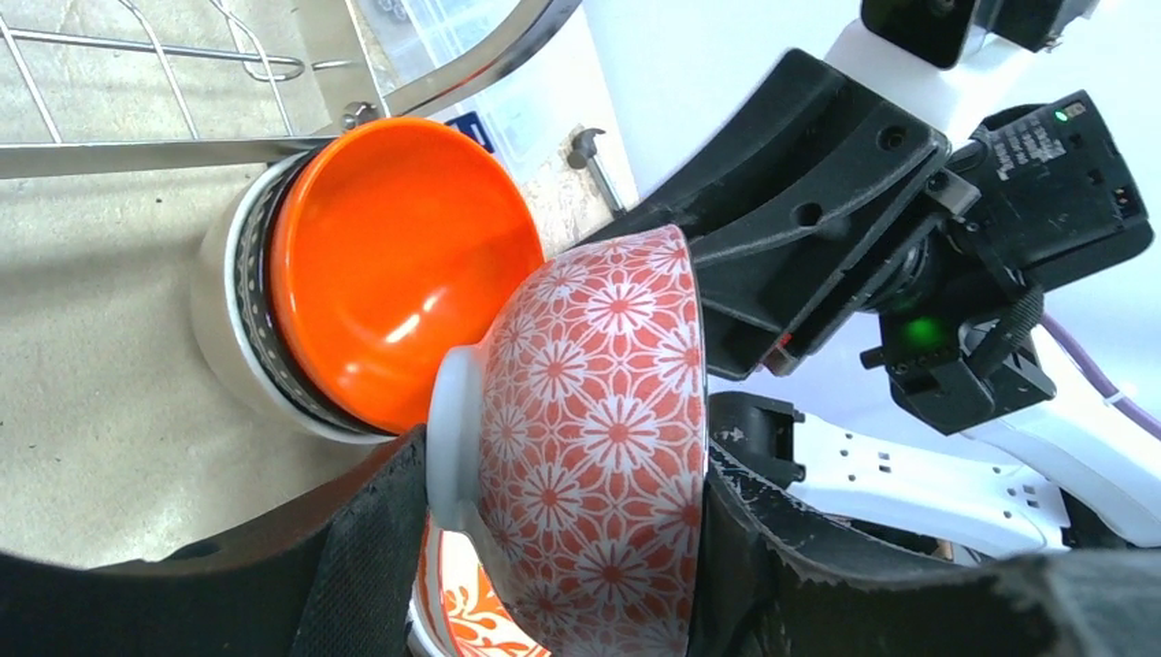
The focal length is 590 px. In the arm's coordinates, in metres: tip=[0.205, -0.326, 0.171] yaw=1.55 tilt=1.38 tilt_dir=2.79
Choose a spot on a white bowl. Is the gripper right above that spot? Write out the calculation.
White bowl: at (215, 318)
Spot straight below the gripper: (201, 473)
Error right in the picture ≈ -0.033 m (measured parallel to the ground, though from here the point appears right of the landing spot)
Error up in the picture ≈ 0.042 m
Picture right, in the arm's axes = (cos(yaw), sin(yaw)) = (cos(1.55), sin(1.55)) = (0.021, 1.000)
Picture up, in the arm's axes = (-sin(yaw), cos(yaw)) = (-1.000, 0.021)
Move = error right · picture right + error up · picture up = -0.033 · (0.021, 1.000) + 0.042 · (-1.000, 0.021) = (-0.043, -0.032) m
Target = tip + move = (0.205, -0.326) + (-0.043, -0.032) = (0.162, -0.358) m
Length of the move = √((-0.043)² + (-0.032)²) = 0.054 m
Lined up (within 0.02 m)? 0.054 ≥ 0.02, so no
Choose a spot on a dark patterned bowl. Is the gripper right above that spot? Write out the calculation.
Dark patterned bowl: at (312, 403)
Spot straight below the gripper: (201, 473)
Error right in the picture ≈ -0.007 m (measured parallel to the ground, though from here the point appears right of the landing spot)
Error up in the picture ≈ 0.017 m
Picture right, in the arm's axes = (cos(yaw), sin(yaw)) = (cos(1.55), sin(1.55)) = (0.021, 1.000)
Picture up, in the arm's axes = (-sin(yaw), cos(yaw)) = (-1.000, 0.021)
Move = error right · picture right + error up · picture up = -0.007 · (0.021, 1.000) + 0.017 · (-1.000, 0.021) = (-0.017, -0.007) m
Target = tip + move = (0.205, -0.326) + (-0.017, -0.007) = (0.188, -0.333) m
Length of the move = √((-0.017)² + (-0.007)²) = 0.018 m
Lined up (within 0.02 m)? 0.018 < 0.02, so yes
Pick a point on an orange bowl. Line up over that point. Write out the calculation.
Orange bowl: at (404, 245)
Spot straight below the gripper: (201, 473)
Error right in the picture ≈ 0.019 m
Error up in the picture ≈ 0.087 m
Picture right, in the arm's axes = (cos(yaw), sin(yaw)) = (cos(1.55), sin(1.55)) = (0.021, 1.000)
Picture up, in the arm's axes = (-sin(yaw), cos(yaw)) = (-1.000, 0.021)
Move = error right · picture right + error up · picture up = 0.019 · (0.021, 1.000) + 0.087 · (-1.000, 0.021) = (-0.087, 0.021) m
Target = tip + move = (0.205, -0.326) + (-0.087, 0.021) = (0.118, -0.305) m
Length of the move = √((-0.087)² + 0.021²) = 0.089 m
Already lined up (within 0.02 m)? 0.089 ≥ 0.02, so no
